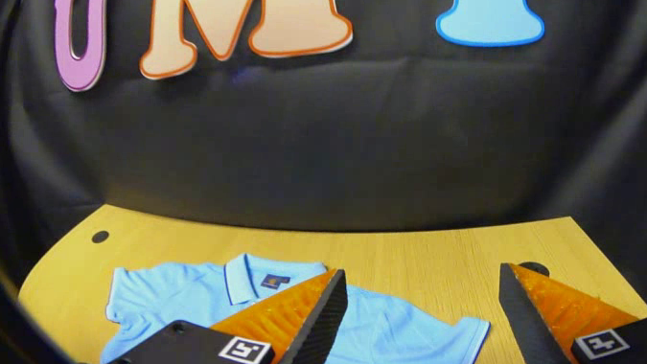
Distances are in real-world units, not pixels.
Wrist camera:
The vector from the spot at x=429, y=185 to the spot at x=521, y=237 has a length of 0.186 m.
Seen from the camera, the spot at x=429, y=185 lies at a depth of 0.459 m.
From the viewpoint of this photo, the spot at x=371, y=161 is 0.452 m away.
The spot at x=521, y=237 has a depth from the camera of 0.417 m.
